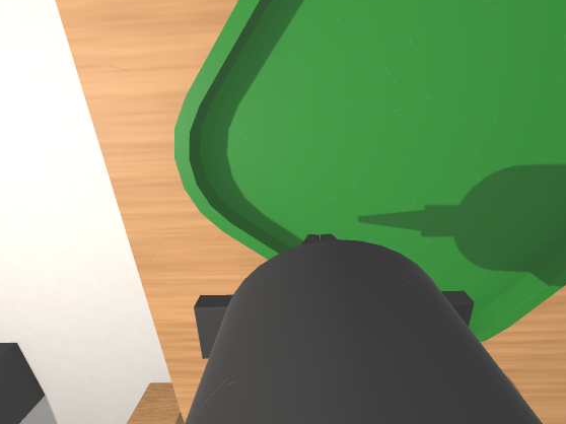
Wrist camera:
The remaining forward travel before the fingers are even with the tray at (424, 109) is 2.0 centimeters.
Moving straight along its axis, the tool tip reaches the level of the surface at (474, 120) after 1.9 centimeters.
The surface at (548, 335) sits 20.6 centimeters from the gripper's fingertips.
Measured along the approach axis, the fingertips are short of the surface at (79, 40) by 3.0 centimeters.
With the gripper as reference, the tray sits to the right.
